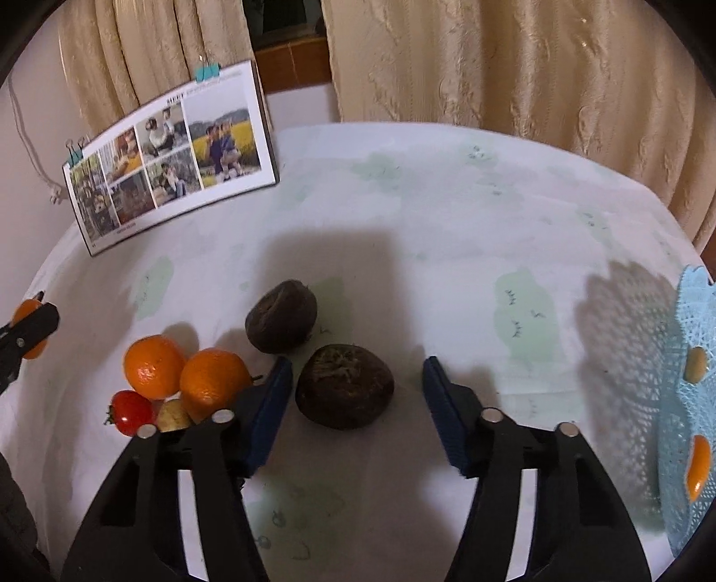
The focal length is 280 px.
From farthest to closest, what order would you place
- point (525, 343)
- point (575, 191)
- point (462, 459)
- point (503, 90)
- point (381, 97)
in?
point (381, 97)
point (503, 90)
point (575, 191)
point (525, 343)
point (462, 459)

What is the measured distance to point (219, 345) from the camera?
0.477 feet

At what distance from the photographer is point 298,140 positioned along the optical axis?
0.30 m

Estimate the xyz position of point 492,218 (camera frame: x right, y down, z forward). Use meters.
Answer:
(0.108, -0.059, 0.191)

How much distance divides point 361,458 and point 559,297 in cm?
14.9

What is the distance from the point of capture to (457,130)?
26.7cm

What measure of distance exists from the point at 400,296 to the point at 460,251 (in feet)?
0.18

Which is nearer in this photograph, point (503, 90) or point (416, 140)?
point (416, 140)

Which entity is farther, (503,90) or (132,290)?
(503,90)

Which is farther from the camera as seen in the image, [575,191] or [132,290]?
[575,191]

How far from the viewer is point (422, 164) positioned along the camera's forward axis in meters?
0.25

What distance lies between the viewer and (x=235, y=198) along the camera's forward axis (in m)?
0.26

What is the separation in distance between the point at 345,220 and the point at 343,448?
0.16m

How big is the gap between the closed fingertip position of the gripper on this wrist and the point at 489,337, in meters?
0.07

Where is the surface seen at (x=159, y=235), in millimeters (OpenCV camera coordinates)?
(-211, -63, 237)

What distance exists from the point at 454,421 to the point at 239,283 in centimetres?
15.5

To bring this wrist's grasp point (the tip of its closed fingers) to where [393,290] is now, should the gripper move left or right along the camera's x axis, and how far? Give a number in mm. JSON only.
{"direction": "right", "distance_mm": 21}

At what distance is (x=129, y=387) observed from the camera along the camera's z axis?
0.13 metres

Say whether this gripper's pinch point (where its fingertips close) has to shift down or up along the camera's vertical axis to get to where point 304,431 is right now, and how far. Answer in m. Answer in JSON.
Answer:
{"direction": "down", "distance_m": 0.026}

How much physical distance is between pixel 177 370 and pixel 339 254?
12.3cm

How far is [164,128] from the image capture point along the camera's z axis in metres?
0.20

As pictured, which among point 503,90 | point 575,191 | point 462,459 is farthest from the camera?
point 503,90

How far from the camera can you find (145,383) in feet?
0.35

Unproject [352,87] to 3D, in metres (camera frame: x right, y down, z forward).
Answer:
(-0.004, -0.389, 0.414)

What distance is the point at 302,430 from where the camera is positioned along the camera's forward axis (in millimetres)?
113

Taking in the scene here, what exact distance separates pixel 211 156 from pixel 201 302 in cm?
16.4

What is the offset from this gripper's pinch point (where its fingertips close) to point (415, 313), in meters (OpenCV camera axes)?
(0.031, -0.026, 0.017)
